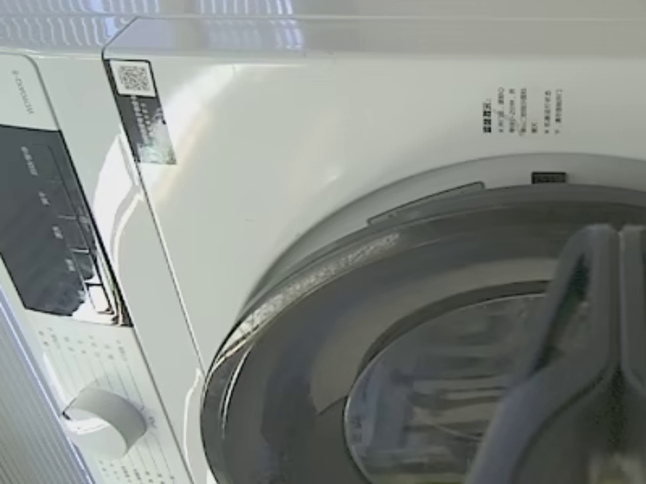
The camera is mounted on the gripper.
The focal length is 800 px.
Depth estimate for the spot at pixel (125, 236), please. In inches, please.
20.9
What's the z-distance of the spot at pixel (159, 292) from the camera (inches)?
21.9
Is the gap between the camera and the spot at pixel (201, 236) smaller than 40 inches?
Yes.
Is the spot at pixel (60, 71) nearer than 31 inches to the camera or not?
Yes.
Looking at this photo, what's the depth of the spot at pixel (417, 136) (inches)?
17.6
